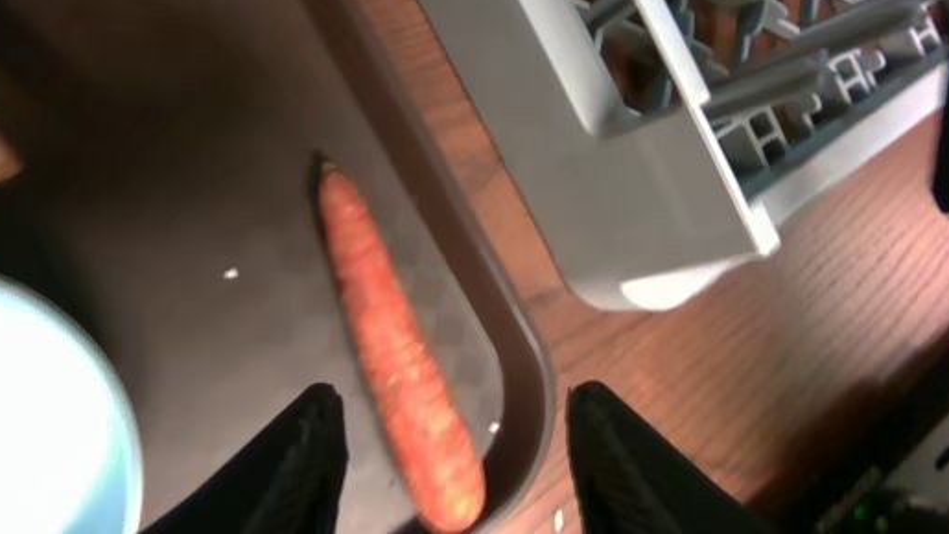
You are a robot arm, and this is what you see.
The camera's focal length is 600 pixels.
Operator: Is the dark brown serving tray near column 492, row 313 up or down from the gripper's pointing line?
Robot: Move the gripper down.
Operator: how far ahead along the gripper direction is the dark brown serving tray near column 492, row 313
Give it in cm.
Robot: Around 11 centimetres to go.
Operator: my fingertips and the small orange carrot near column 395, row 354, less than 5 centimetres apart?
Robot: no
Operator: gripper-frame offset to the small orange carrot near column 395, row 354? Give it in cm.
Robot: It's 2 centimetres to the left, 6 centimetres down and 8 centimetres forward.
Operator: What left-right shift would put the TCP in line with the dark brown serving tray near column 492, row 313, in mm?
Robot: Roughly 17 millimetres to the right.
